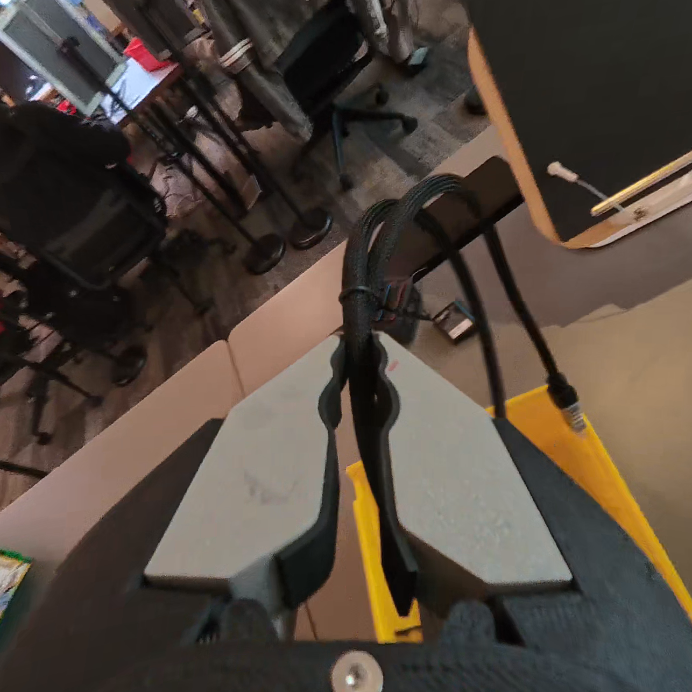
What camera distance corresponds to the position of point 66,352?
261.7 centimetres

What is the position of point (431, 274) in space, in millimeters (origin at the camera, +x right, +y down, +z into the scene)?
(123, -97, 615)

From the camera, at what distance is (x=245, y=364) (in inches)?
28.42

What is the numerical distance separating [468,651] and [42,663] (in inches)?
2.10

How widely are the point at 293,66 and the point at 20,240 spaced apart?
4.287 ft

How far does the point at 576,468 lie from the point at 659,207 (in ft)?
0.818

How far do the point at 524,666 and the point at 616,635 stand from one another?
0.052 ft

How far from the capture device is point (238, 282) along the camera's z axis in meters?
2.244

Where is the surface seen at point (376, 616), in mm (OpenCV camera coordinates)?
(25, 216, 328)

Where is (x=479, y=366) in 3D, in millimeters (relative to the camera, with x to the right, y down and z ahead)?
(159, 27, 507)

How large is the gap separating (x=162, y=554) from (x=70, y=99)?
6.361ft

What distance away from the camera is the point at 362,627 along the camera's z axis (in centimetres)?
42.7

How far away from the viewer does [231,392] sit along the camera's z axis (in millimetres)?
702

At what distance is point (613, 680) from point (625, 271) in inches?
20.61

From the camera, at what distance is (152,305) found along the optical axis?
2.566 metres

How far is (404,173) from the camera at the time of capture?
6.610 ft

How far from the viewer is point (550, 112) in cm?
38.9

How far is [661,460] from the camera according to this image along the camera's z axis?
371mm
